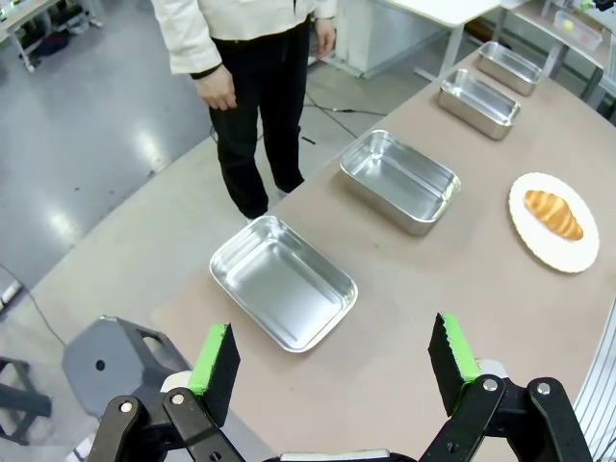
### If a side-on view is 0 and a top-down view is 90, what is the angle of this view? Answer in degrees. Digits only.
59

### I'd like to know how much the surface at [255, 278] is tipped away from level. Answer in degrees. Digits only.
2

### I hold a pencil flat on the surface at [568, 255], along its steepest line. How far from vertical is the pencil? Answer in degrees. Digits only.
86

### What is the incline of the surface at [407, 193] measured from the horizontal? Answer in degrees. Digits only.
2

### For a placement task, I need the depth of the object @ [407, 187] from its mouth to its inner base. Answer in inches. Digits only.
2

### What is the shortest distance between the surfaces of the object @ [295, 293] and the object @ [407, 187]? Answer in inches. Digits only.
5

